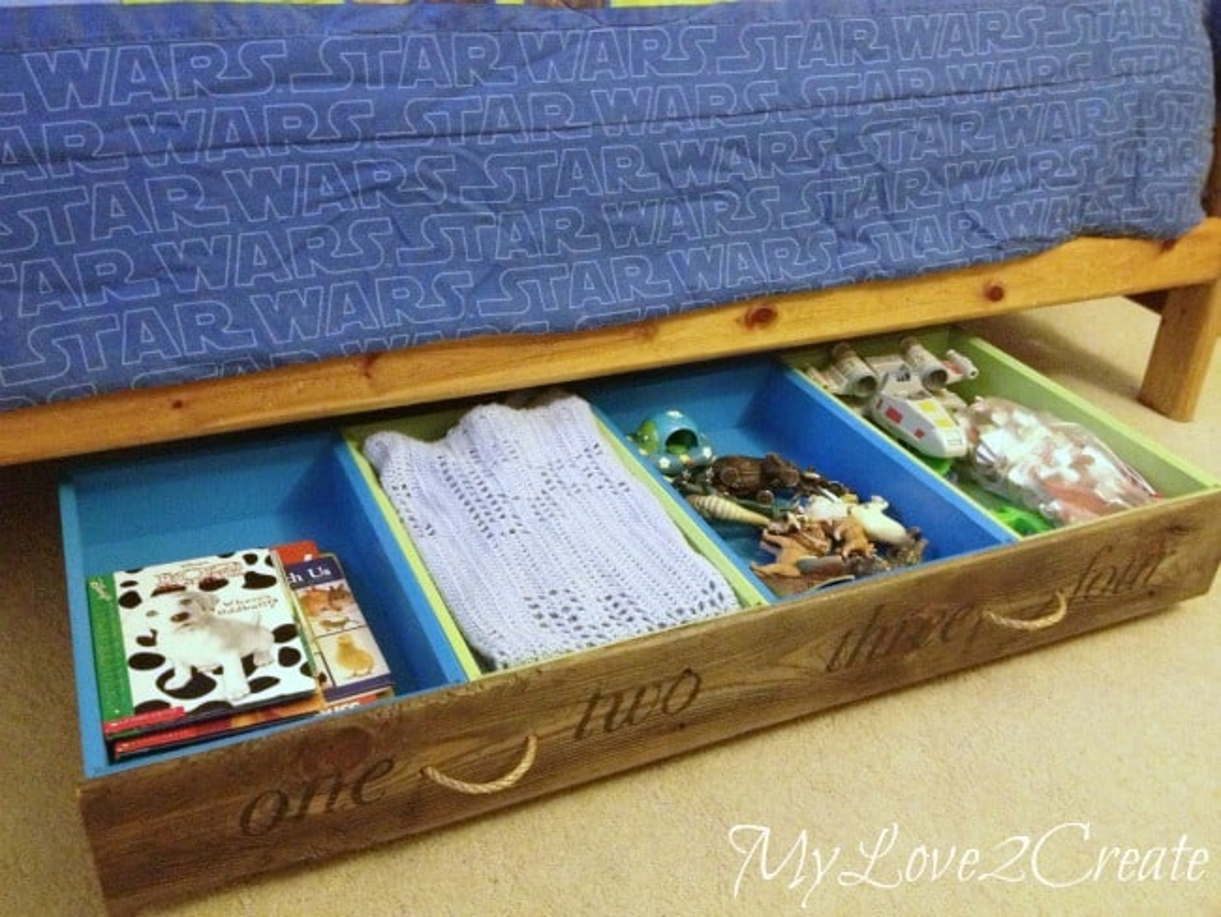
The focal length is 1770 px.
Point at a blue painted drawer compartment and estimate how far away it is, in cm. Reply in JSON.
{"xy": [230, 523], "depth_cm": 192.5}
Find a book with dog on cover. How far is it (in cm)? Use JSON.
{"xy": [196, 641], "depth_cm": 168.5}
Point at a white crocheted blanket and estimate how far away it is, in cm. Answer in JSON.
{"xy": [541, 534], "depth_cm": 184.4}
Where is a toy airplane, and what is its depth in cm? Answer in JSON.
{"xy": [904, 393], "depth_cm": 215.7}
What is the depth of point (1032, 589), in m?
1.820
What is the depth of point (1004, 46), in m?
2.013
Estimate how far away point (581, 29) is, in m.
1.815
